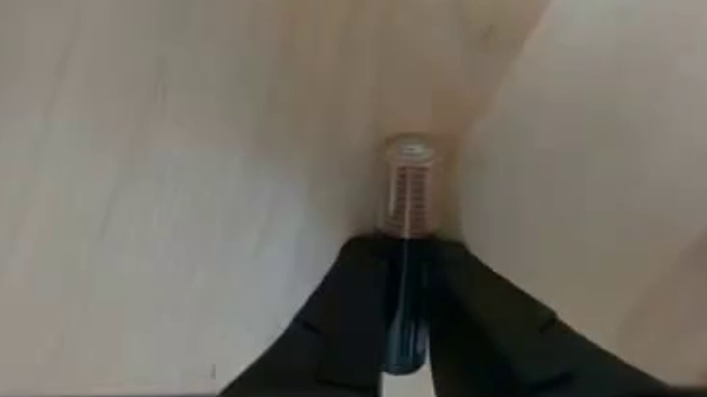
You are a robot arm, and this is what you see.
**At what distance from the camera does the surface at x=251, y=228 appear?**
The surface at x=251, y=228 sits about 4.0 inches away.

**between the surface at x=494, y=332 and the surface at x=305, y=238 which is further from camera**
It's the surface at x=305, y=238.

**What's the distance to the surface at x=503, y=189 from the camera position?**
The surface at x=503, y=189 sits about 3.7 inches away.

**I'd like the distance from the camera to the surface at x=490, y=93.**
It's about 3.4 inches away.

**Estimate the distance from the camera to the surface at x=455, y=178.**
Close to 3.7 inches.

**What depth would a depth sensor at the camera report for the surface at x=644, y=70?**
3.3 inches or so.

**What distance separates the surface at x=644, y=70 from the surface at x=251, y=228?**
My estimate is 2.5 inches.

